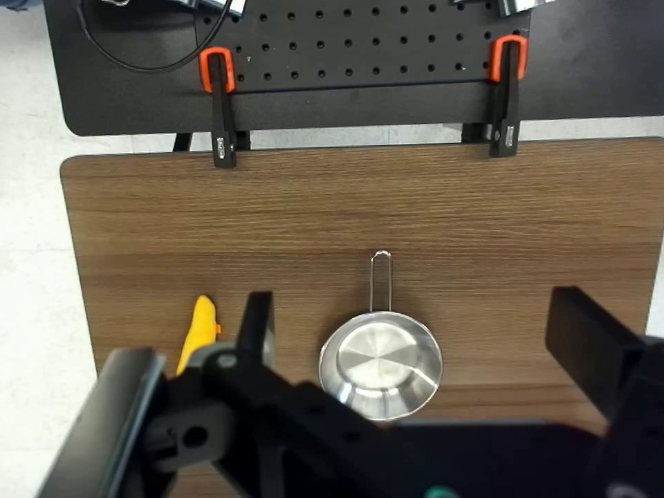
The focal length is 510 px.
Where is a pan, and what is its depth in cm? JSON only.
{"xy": [380, 361], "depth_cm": 57.2}
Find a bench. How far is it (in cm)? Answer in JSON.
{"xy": [366, 108], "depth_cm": 49.2}
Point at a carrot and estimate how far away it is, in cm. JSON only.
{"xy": [199, 333], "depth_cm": 52.3}
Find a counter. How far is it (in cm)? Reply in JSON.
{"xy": [472, 222], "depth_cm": 53.0}
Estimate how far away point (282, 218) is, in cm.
53.3
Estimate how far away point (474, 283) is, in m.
0.552
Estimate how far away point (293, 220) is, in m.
0.533
